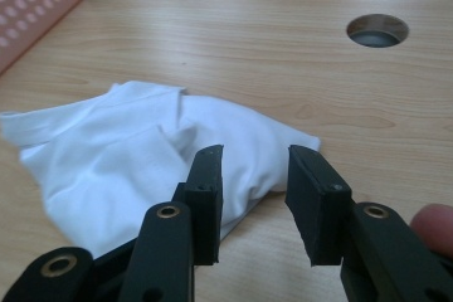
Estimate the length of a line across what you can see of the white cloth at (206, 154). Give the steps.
Physical size ≈ 19.2 cm
Endpoints: (37, 180), (316, 138)
Size in the image = √((316 − 37)² + (180 − 138)²) = 282 px
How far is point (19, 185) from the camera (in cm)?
20.3
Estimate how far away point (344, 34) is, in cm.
23.9
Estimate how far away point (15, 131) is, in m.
0.190
